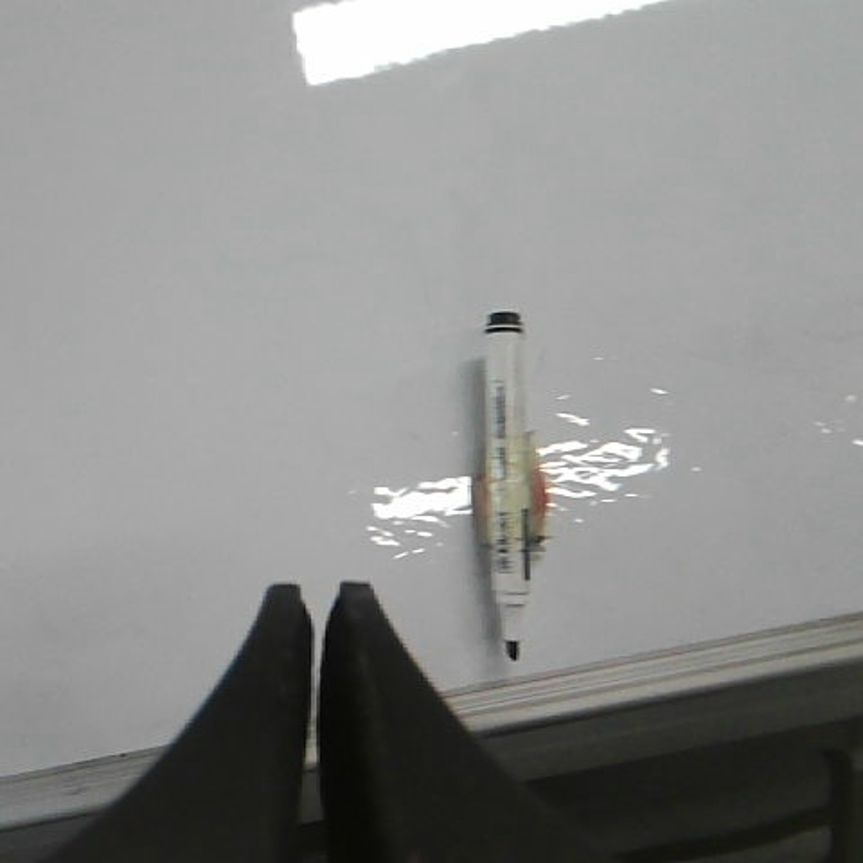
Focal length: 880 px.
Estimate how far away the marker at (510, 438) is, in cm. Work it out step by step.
True size ≈ 13.6 cm
Endpoints: (510, 311), (510, 658)
Size in the image = 658 − 311 = 347 px
Distance from the camera = focal length × true size ÷ size in the image = 880 × 13.6 ÷ 347 = 34.5 cm
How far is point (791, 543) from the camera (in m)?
0.368
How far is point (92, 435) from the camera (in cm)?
37.3
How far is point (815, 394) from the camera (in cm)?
37.7
